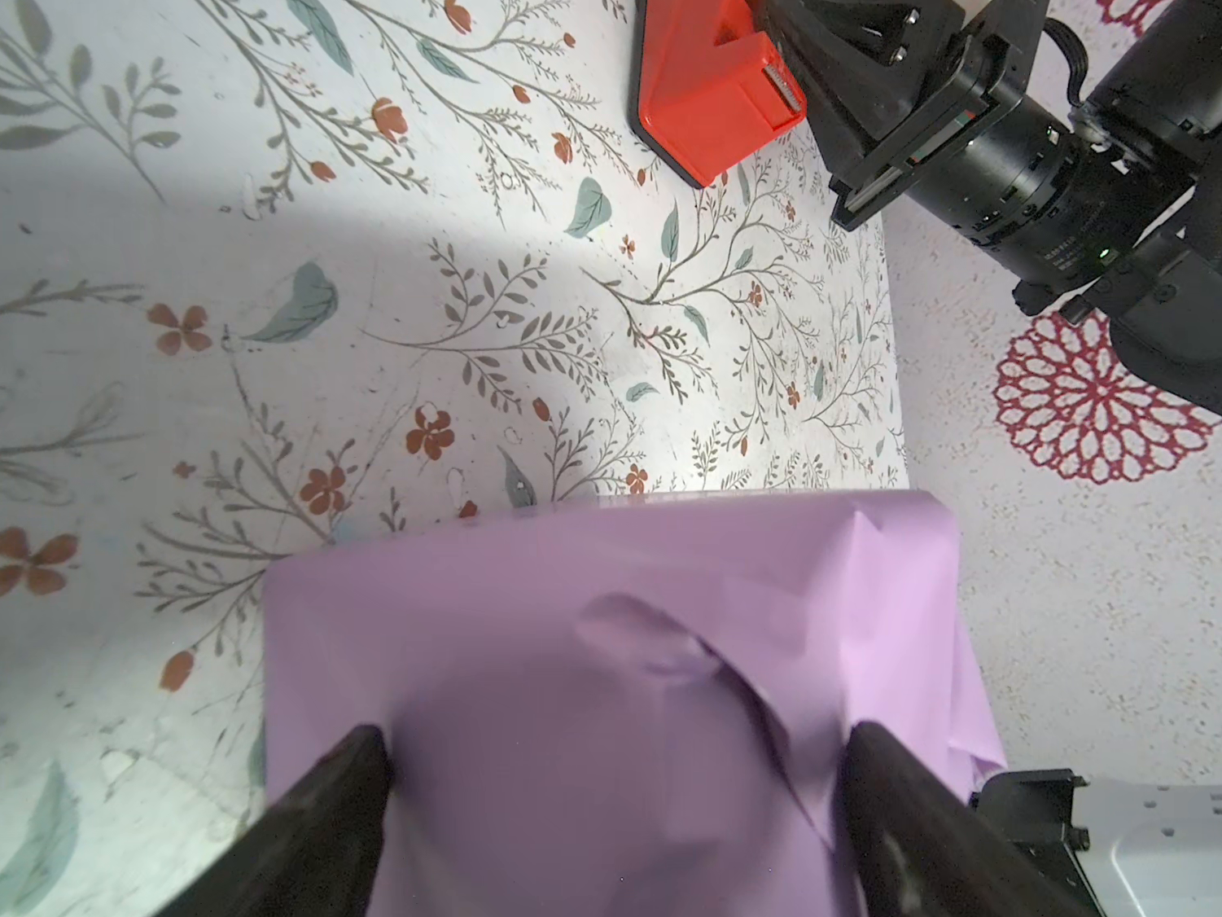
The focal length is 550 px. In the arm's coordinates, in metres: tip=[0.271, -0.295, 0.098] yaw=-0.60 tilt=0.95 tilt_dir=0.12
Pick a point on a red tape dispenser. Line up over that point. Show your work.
Red tape dispenser: pixel (712, 98)
Going straight down, the gripper lands at: (629, 750)
Error right in the image ~ 0.121 m
Error up in the image ~ 0.208 m
Image right, in the arm's axes = (cos(yaw), sin(yaw)) = (cos(-0.60), sin(-0.60)) = (0.825, -0.565)
Image up, in the arm's axes = (-sin(yaw), cos(yaw)) = (0.565, 0.825)
Move = error right * image right + error up * image up = 0.121 * (0.825, -0.565) + 0.208 * (0.565, 0.825) = (0.217, 0.103) m
New position = tip + move = (0.271, -0.295) + (0.217, 0.103) = (0.488, -0.192) m
Length of the move = sqrt(0.217**2 + 0.103**2) = 0.240 m
Lined up already (within 0.02 m)? 0.240 >= 0.02, so no
